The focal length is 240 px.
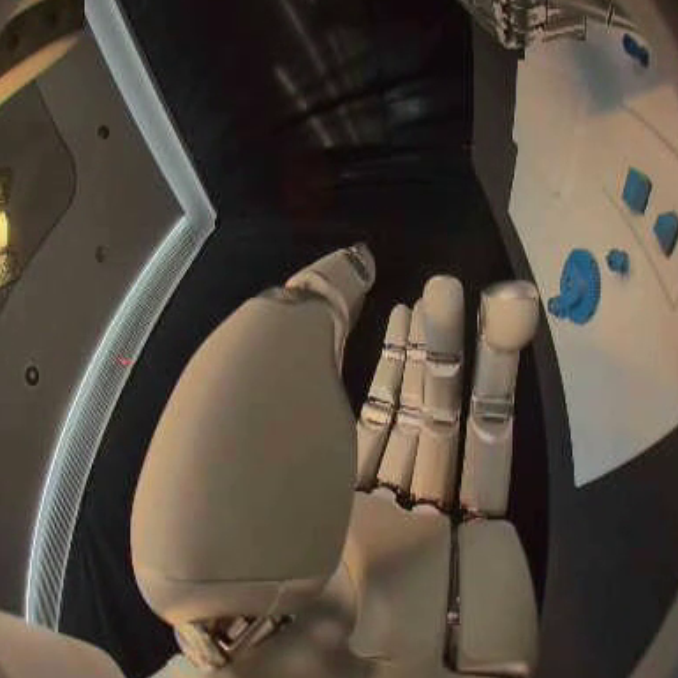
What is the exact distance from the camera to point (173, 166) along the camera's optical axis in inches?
46.34

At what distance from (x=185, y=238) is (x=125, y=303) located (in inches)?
20.90

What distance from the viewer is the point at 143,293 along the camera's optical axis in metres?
1.109

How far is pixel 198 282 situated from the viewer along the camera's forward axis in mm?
1198

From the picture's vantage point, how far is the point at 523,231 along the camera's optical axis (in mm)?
311

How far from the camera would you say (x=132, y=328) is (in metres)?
1.053

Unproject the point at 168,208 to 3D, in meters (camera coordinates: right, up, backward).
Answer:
(-1.103, 0.698, -1.213)

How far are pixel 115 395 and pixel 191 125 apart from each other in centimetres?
151.3

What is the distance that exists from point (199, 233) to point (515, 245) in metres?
1.748

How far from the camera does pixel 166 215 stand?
120.8 centimetres

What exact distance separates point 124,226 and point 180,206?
410 mm

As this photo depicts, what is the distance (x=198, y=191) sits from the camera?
1.368 metres

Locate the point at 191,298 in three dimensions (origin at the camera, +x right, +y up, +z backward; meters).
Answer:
(-0.819, 0.188, -1.150)

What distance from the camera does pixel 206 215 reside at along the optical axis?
1.456m

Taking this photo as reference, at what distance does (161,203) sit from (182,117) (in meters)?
0.569

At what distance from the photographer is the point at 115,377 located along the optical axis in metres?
0.944

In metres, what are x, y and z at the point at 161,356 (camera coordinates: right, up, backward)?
(-0.907, -0.066, -0.997)
